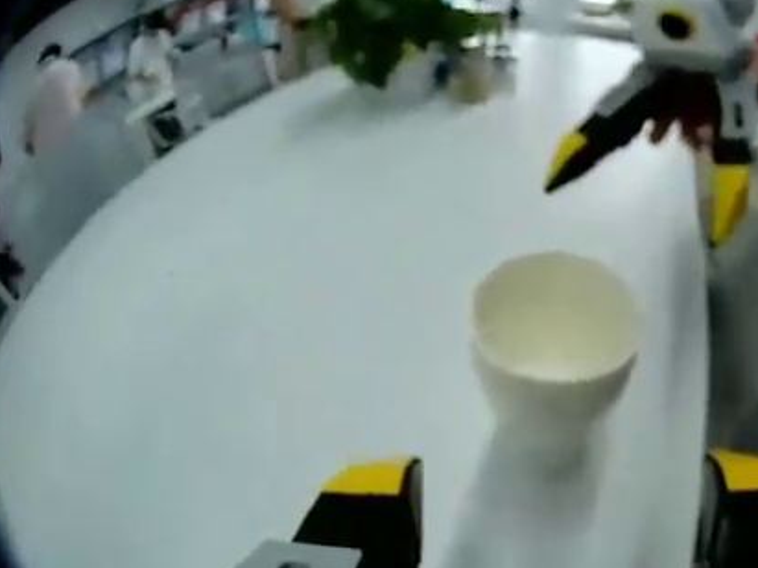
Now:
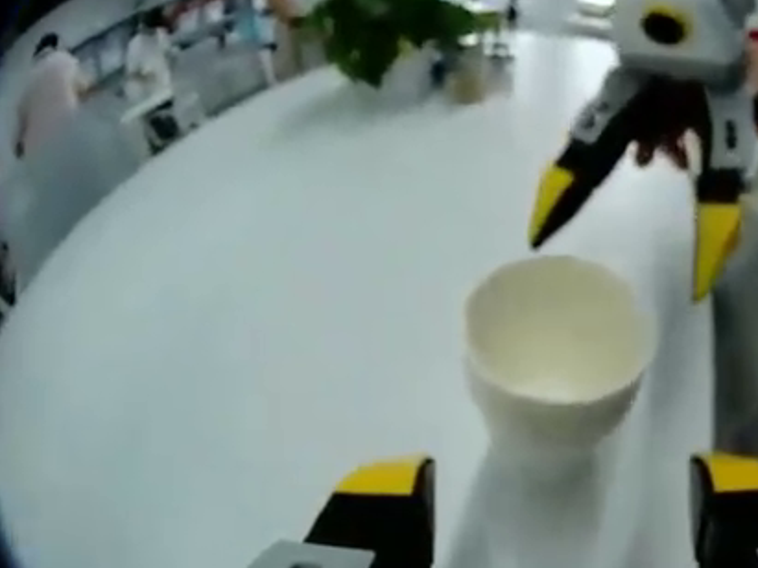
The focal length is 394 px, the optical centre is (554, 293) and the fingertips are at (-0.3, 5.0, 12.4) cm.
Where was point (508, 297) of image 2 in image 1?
[513, 287]
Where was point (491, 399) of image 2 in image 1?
[496, 380]
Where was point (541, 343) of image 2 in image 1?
[544, 326]
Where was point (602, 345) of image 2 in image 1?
[600, 327]
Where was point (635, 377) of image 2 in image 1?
[630, 355]
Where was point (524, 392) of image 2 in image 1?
[527, 373]
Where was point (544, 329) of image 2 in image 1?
[546, 317]
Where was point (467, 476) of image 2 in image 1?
[473, 459]
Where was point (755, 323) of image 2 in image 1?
[749, 318]
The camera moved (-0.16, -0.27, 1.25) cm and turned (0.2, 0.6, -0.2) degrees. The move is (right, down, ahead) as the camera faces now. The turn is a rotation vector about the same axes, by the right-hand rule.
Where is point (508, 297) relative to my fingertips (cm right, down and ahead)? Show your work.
Same point in image 1: (513, 287)
Lens distortion: small
With the camera's turn undone = (513, 287) rotated by (-0.2, -0.6, 0.2) degrees = (509, 288)
Shift in y = 288 - 297 = -9 px, too small to triangulate
Depth ≈ 16.2 cm
Right of the camera = (x - centre x) · depth / focal length = (508 - 554) · 16.2 / 394 = -1.9 cm
Down from the camera = (y - centre y) · depth / focal length = (297 - 293) · 16.2 / 394 = 0.2 cm
From the fingertips = (right, down, depth) - fingertips = (-1.9, 0.2, 16.2) - (-0.3, 5.0, 12.4) = (-1.6, -4.8, 3.8) cm
Between the fingers? no
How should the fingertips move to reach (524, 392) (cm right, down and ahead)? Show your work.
Same point in image 1: (527, 373)
Lens distortion: small
With the camera's turn undone = (527, 373) rotated by (-0.2, -0.6, 0.2) degrees = (523, 374)
Shift in y = 374 - 392 = -18 px
Pixels from centre = 374 - 293 = 81 px
Depth = (focal length · move down - pixels from centre · move ahead) / shift = (394 · (-0.27) - 81 · 1.25) / (-18) = (-106.38 - 101.25) / (-18) = -207.63 / (-18) = 11.5 cm
Right of the camera = (x - centre x) · depth / focal length = (524 - 554) · 11.5 / 394 = -0.9 cm
Down from the camera = (y - centre y) · depth / focal length = (392 - 293) · 11.5 / 394 = 2.9 cm
From the fingertips = (right, down, depth) - fingertips = (-0.9, 2.9, 11.5) - (-0.3, 5.0, 12.4) = (-0.6, -2.1, -0.9) cm
Between the fingers? no
